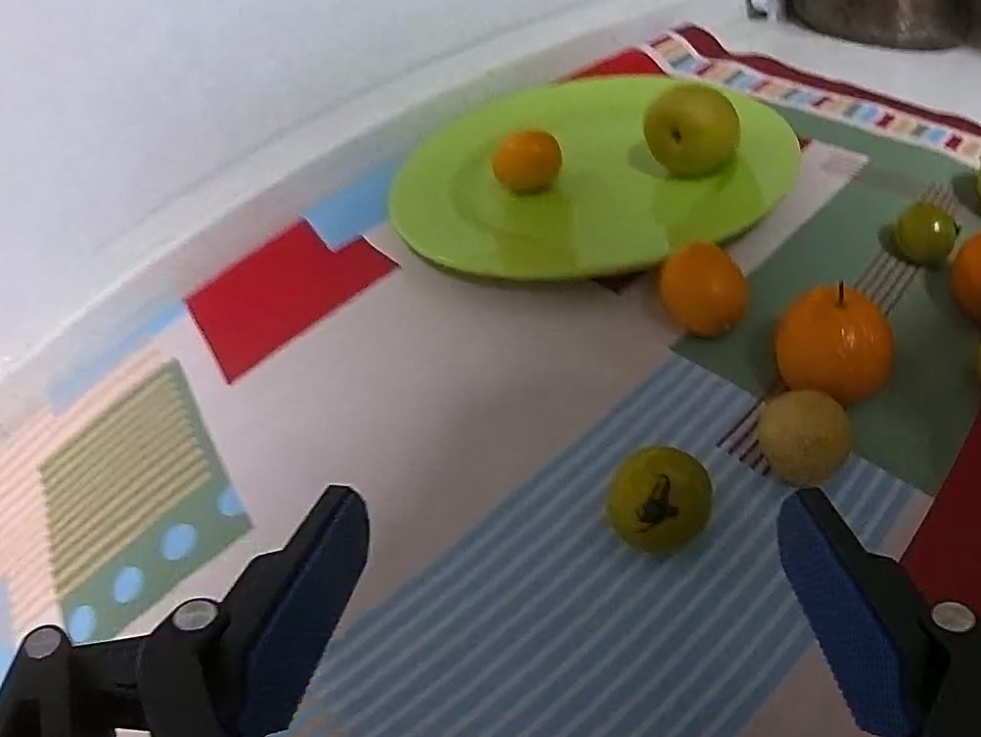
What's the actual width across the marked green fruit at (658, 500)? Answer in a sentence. It's about 27 millimeters across.
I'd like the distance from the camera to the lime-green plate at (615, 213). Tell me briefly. About 288 millimeters from the camera.
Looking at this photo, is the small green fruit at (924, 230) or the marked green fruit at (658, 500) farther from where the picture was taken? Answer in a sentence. That's the small green fruit.
